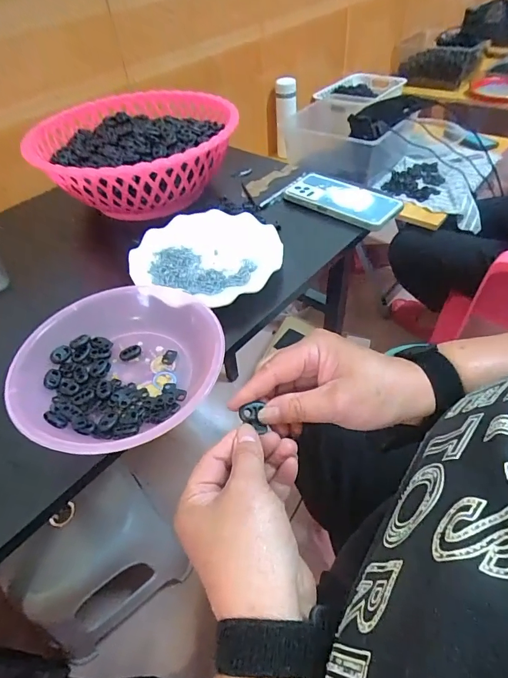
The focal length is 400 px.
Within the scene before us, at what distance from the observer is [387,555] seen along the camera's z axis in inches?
7.42

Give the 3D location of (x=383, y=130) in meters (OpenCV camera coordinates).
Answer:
(0.325, -0.521, 1.004)

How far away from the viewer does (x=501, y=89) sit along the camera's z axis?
1.43 meters

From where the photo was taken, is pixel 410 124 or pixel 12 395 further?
pixel 410 124

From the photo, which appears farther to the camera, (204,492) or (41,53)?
(41,53)

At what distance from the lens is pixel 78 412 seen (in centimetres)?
36.0

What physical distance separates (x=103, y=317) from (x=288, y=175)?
1.323ft

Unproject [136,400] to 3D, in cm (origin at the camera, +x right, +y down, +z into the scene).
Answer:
(-10.9, 5.7, 37.1)

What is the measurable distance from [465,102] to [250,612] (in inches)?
70.67

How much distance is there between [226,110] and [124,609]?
3.100 ft

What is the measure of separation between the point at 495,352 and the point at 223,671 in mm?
269

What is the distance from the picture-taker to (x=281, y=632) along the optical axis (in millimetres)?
192

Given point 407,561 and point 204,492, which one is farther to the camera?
point 204,492

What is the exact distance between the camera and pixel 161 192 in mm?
530

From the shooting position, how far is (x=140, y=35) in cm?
86.1

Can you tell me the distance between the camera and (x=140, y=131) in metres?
0.54

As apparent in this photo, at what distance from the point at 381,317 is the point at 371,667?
1.31 metres

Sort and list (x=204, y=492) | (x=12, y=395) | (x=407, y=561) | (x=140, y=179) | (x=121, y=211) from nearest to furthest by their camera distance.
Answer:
(x=407, y=561) → (x=204, y=492) → (x=12, y=395) → (x=140, y=179) → (x=121, y=211)

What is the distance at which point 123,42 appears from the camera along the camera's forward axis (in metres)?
0.87

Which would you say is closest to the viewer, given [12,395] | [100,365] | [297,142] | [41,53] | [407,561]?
[407,561]

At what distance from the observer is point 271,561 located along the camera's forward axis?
0.683 ft

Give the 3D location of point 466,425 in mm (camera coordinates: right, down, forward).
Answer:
(115, 47, 216)

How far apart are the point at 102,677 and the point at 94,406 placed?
28.62 inches
